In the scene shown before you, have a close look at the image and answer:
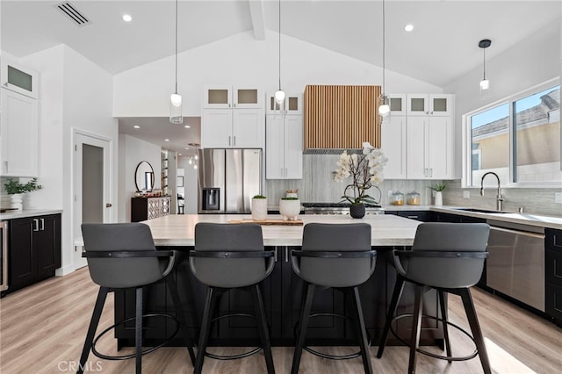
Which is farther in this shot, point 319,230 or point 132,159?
point 132,159

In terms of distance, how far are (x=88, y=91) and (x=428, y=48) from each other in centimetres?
487

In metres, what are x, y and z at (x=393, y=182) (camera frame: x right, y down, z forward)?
(1.89, -0.08, 4.98)

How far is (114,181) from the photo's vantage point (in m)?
4.99

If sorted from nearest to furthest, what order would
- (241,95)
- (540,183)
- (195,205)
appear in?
(540,183)
(241,95)
(195,205)

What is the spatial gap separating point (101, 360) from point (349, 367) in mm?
1664

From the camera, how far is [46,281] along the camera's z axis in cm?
366

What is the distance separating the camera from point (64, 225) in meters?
3.93

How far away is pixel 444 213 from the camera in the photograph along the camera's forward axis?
3953 mm

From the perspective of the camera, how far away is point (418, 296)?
1.76 meters

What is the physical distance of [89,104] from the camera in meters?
4.41

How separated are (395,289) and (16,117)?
14.8 feet

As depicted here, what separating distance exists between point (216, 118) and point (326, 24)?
209 centimetres

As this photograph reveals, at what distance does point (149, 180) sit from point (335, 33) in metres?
6.18

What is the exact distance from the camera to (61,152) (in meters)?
3.89

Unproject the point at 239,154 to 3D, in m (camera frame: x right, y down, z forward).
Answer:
(-0.61, -0.48, 4.34)

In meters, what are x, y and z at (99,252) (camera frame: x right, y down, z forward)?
(-0.99, 0.36, 1.63)

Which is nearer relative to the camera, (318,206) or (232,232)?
(232,232)

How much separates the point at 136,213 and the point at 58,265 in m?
3.51

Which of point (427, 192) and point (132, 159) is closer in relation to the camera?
point (427, 192)

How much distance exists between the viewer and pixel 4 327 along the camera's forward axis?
2.46 metres

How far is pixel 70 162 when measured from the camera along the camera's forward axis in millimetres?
4039

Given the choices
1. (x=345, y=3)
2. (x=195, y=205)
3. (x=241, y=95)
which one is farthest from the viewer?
(x=195, y=205)
